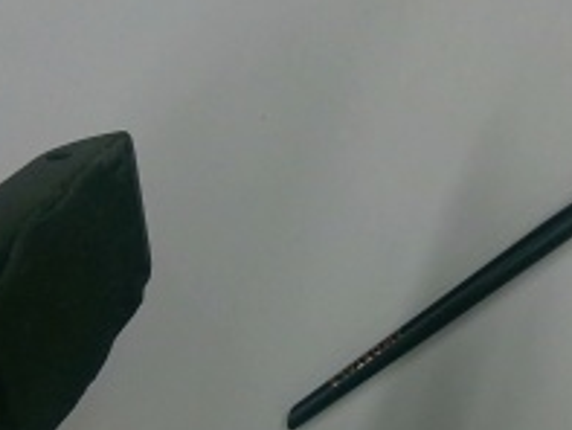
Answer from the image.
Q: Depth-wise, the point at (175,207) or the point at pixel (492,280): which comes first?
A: The point at pixel (492,280).
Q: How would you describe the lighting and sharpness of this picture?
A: Dim and slightly blurry
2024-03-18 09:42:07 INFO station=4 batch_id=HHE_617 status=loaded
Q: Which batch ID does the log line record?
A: HHE_617
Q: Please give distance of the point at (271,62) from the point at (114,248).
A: ~5.3 inches.
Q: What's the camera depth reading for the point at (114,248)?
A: ~3.4 inches.
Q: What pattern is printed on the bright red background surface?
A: The background isn't bright red; it is a plain pale grey with no printed pattern.
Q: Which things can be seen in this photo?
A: A slim dark stick with small lettering and a chunky dark piece at the left edge, probably part of the gripper, against a plain grey surface.
